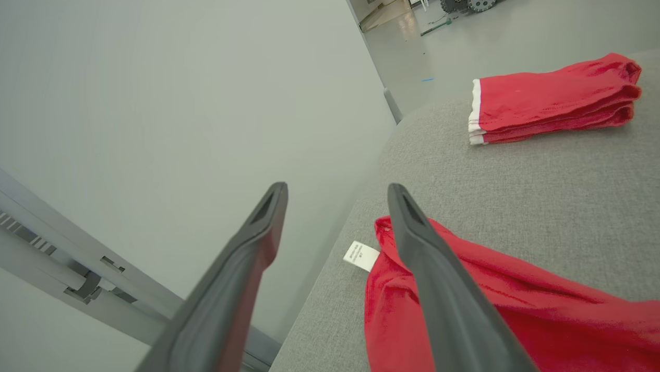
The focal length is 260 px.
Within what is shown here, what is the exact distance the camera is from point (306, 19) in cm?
61.7

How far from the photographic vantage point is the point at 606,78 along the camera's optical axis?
295mm

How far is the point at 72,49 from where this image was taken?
31.7 cm

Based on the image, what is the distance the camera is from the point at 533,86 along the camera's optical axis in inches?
13.36

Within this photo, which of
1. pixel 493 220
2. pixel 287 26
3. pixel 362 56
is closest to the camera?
pixel 493 220

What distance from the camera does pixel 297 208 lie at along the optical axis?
596 millimetres

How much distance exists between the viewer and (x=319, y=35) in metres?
0.649

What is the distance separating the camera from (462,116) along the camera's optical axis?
1.422 ft

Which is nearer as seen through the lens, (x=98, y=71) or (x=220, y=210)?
(x=98, y=71)

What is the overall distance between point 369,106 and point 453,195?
0.564 metres

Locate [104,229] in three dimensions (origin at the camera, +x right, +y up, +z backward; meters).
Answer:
(-0.319, -0.061, -0.350)

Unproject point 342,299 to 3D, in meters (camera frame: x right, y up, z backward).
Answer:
(0.014, -0.125, -0.287)

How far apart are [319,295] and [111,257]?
1.008 ft

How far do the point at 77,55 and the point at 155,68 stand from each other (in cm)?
9.5

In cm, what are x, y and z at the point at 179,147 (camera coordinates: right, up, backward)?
(-25.0, 6.4, -41.7)

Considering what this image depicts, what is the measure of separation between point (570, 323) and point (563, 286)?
2.5 centimetres

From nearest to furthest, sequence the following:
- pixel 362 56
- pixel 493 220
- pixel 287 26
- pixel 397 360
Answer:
pixel 397 360 → pixel 493 220 → pixel 287 26 → pixel 362 56

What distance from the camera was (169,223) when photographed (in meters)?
0.407

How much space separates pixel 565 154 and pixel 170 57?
0.567m

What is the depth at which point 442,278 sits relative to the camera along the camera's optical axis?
0.226ft

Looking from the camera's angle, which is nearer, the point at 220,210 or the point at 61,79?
the point at 61,79

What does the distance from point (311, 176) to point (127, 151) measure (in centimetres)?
36.5

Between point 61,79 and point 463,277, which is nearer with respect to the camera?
point 463,277
